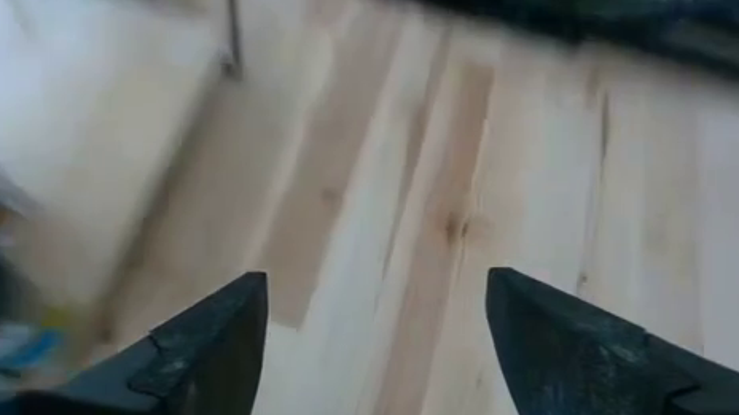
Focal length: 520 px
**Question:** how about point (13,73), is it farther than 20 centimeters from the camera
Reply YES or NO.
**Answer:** YES

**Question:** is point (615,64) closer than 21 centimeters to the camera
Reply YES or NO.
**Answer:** NO

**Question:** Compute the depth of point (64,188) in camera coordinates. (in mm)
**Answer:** roughly 300 millimeters

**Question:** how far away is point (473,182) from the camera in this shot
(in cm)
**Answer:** roughly 40.3 centimeters

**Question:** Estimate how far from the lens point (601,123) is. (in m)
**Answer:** roughly 0.449 meters

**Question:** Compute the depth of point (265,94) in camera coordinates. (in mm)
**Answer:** roughly 406 millimeters

